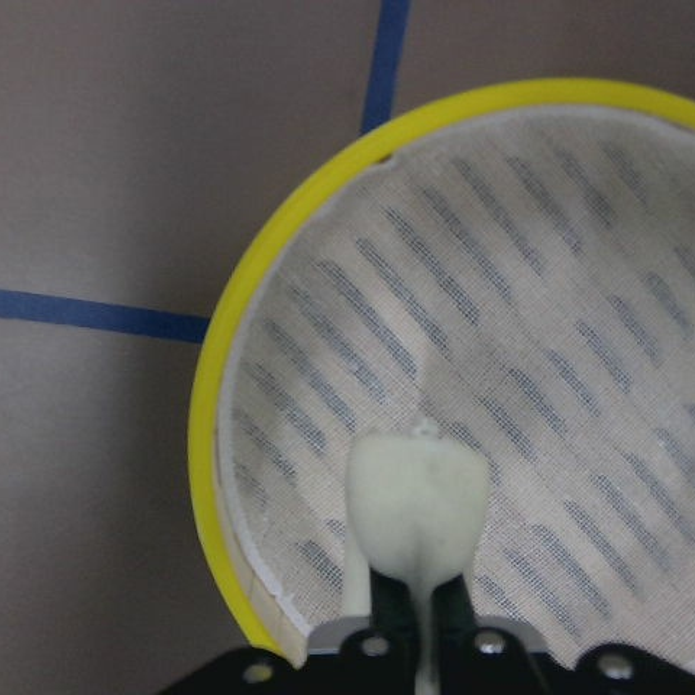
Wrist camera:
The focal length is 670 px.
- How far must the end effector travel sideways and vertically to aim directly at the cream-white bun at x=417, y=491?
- Translate 0.0 centimetres right and 2.7 centimetres up.
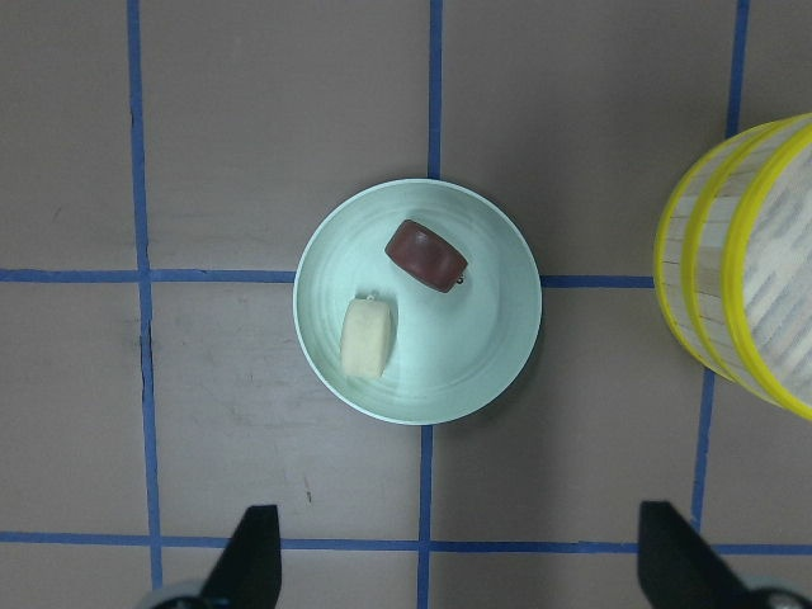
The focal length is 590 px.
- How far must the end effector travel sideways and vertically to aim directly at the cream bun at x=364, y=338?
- Translate 4.8 centimetres left and 0.1 centimetres up.
